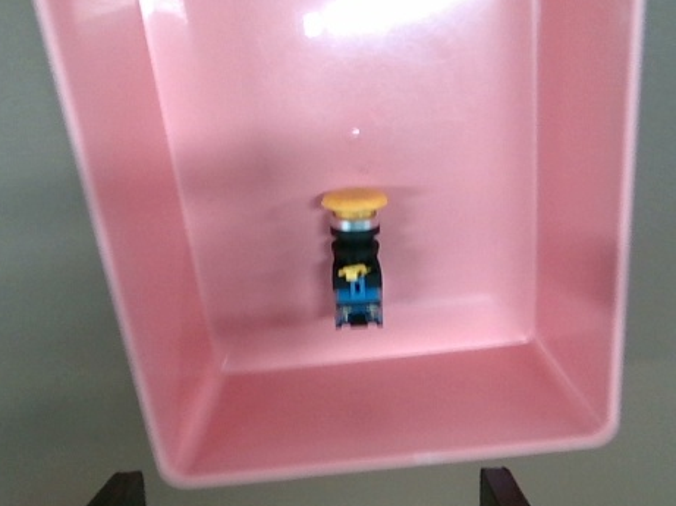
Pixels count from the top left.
Query: what sideways move puts the gripper in line with the button, in cm?
Result: 1.3 to the right
Query: Before grasping the tray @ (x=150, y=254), what lateral and vertical alignment move is needed, in cm?
Result: 9.6 to the left, 5.3 up
Query: The button: how far in front of the fingers, along the direction the hand points, in cm? Digits only.
Result: 17.6
Query: How much does the wrist need to advance for the fingertips to be even with the tray, in cm? Digits only.
Result: 14.9
